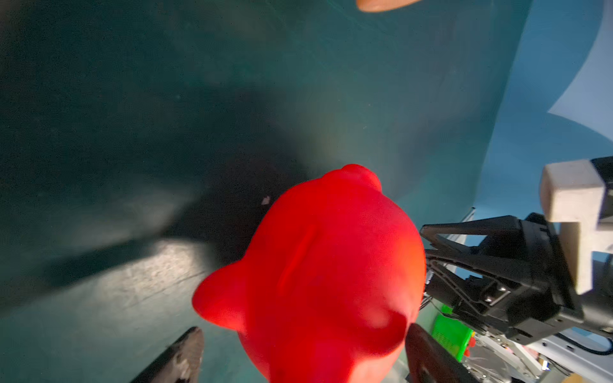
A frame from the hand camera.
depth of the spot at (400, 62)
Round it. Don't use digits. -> twenty centimetres
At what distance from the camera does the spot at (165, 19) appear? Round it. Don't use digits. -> nine centimetres
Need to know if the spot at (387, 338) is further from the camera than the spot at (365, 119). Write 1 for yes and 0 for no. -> 0
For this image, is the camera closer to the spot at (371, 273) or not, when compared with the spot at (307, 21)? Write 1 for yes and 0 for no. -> 1
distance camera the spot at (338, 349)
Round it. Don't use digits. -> seven centimetres
